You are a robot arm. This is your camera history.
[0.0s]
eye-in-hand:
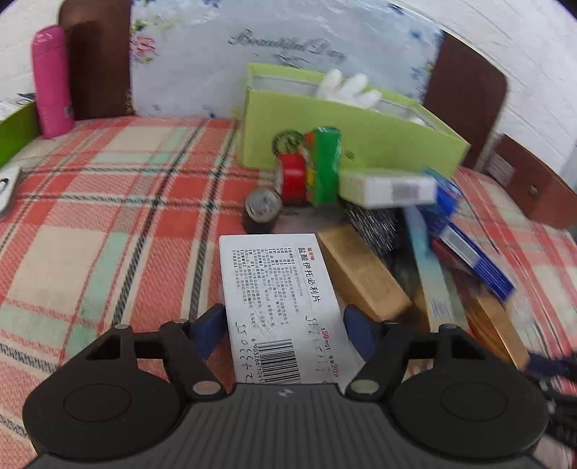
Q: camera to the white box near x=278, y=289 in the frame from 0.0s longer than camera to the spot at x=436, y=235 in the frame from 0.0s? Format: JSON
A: {"answer": false}
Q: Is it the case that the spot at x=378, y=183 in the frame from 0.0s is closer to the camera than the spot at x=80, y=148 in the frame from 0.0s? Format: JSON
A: {"answer": true}
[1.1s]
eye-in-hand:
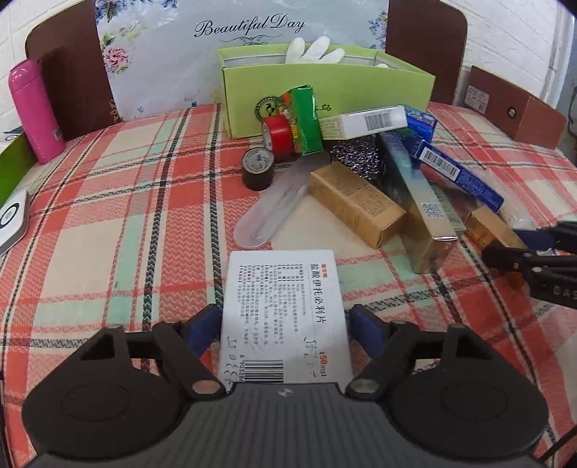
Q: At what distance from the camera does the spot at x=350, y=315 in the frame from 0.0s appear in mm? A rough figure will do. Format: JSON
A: {"answer_mm": 132}
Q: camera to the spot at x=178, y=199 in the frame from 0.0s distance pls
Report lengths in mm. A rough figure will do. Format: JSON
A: {"answer_mm": 226}
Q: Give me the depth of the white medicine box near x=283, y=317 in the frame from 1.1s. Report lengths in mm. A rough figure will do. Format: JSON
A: {"answer_mm": 131}
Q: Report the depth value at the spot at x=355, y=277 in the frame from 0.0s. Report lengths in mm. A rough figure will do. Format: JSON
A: {"answer_mm": 173}
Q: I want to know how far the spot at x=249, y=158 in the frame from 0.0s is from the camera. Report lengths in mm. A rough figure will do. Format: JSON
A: {"answer_mm": 264}
